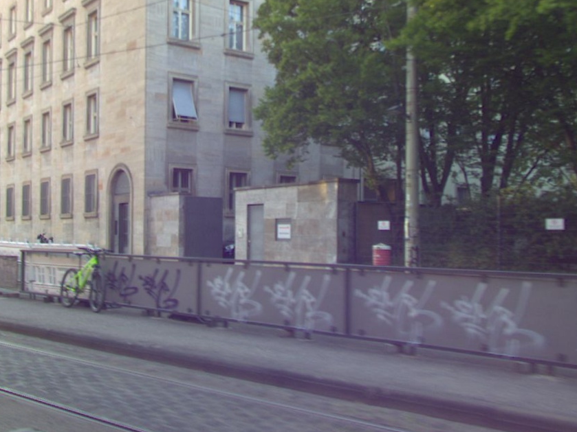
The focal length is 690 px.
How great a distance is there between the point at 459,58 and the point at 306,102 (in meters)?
5.99

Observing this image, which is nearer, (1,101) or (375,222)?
(375,222)

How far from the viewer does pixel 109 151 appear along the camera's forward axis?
3368 cm

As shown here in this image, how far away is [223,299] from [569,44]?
9920 mm

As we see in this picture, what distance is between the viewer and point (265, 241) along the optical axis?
2476 cm

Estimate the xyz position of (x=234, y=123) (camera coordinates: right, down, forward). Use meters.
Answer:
(-2.80, -4.56, 34.80)

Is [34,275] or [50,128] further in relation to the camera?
[50,128]

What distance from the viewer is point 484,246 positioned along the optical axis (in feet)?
62.8

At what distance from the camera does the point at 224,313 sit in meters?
9.58

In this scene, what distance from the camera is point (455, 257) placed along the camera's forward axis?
19.4 meters

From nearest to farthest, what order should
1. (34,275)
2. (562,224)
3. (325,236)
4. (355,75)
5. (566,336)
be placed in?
(566,336) < (34,275) < (562,224) < (355,75) < (325,236)

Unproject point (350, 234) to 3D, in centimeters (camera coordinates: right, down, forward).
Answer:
(187, 56, 2199)

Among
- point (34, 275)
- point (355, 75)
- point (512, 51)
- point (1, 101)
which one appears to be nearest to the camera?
point (34, 275)

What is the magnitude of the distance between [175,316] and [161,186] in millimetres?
21828

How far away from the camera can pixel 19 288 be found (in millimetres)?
13361

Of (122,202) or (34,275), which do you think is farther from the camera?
(122,202)

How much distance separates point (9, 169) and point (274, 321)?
41527mm

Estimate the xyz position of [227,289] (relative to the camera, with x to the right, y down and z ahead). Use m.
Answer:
(-0.86, 0.99, 9.49)

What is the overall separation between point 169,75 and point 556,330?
27324 millimetres

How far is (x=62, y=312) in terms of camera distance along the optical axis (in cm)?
1088

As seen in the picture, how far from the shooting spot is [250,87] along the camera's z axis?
35.1m

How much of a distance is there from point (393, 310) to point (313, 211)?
49.6 feet

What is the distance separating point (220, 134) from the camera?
3389 cm
